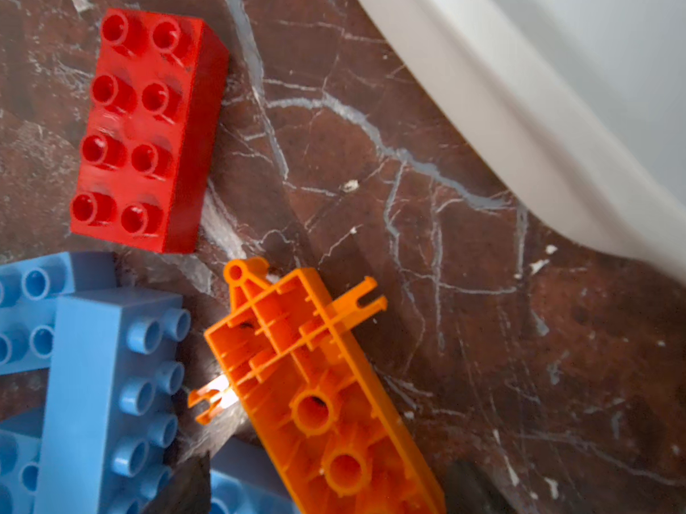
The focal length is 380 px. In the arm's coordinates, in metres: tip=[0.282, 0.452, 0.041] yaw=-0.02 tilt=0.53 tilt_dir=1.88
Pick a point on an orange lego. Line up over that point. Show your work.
Orange lego: at (361, 483)
Going straight down, the gripper lands at: (322, 462)
Error right in the picture ≈ 0.009 m
Error up in the picture ≈ -0.005 m
Picture right, in the arm's axes = (cos(yaw), sin(yaw)) = (cos(-0.02), sin(-0.02)) = (1.000, -0.020)
Picture up, in the arm's axes = (-sin(yaw), cos(yaw)) = (0.020, 1.000)
Move = error right · picture right + error up · picture up = 0.009 · (1.000, -0.020) + (-0.005) · (0.020, 1.000) = (0.009, -0.005) m
Target = tip + move = (0.282, 0.452) + (0.009, -0.005) = (0.291, 0.447) m
Distance to move = √(0.009² + (-0.005)²) = 0.010 m
Already lined up (within 0.02 m)? 0.010 < 0.02, so yes
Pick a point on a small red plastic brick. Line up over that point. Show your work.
Small red plastic brick: at (160, 74)
Going straight down, the gripper lands at: (322, 462)
Error right in the picture ≈ -0.049 m
Error up in the picture ≈ 0.100 m
Picture right, in the arm's axes = (cos(yaw), sin(yaw)) = (cos(-0.02), sin(-0.02)) = (1.000, -0.020)
Picture up, in the arm's axes = (-sin(yaw), cos(yaw)) = (0.020, 1.000)
Move = error right · picture right + error up · picture up = -0.049 · (1.000, -0.020) + 0.100 · (0.020, 1.000) = (-0.047, 0.101) m
Target = tip + move = (0.282, 0.452) + (-0.047, 0.101) = (0.235, 0.553) m
Distance to move = √((-0.047)² + 0.101²) = 0.111 m
Already lined up (within 0.02 m)? 0.111 ≥ 0.02, so no
